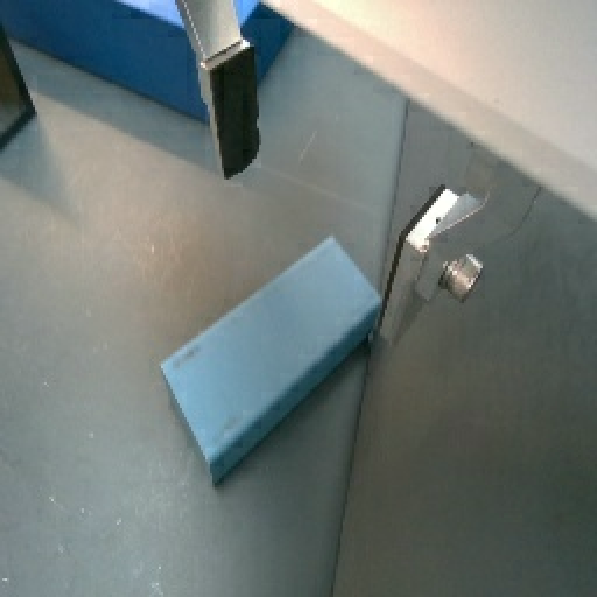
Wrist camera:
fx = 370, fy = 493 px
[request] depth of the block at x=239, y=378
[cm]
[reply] I'd estimate 15.4 cm.
